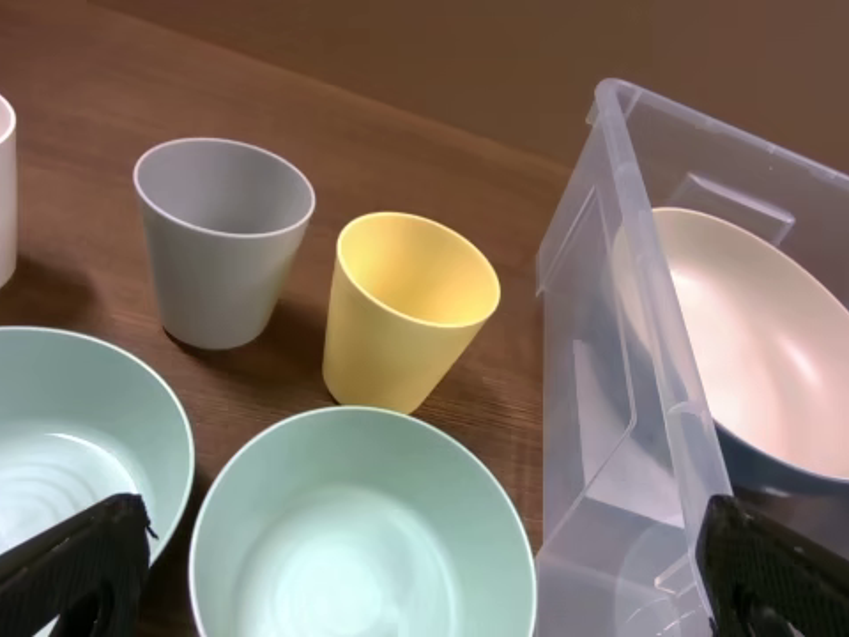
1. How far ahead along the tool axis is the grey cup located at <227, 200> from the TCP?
220 mm.
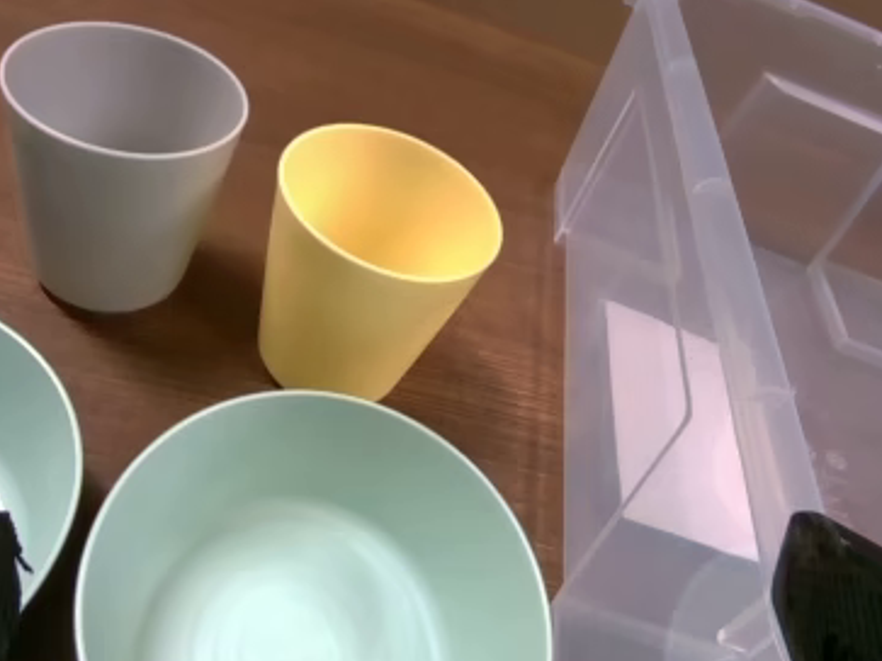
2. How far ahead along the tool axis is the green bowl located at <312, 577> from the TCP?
105 mm.
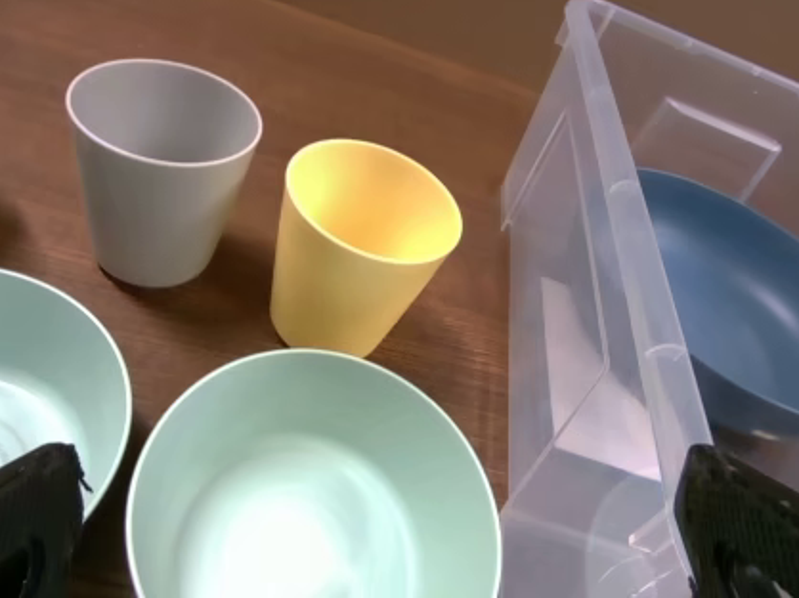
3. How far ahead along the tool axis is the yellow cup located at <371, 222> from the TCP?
207 mm.
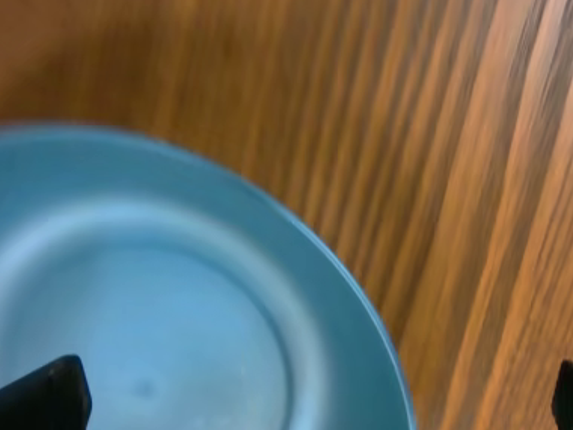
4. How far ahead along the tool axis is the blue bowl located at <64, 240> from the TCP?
83 mm.
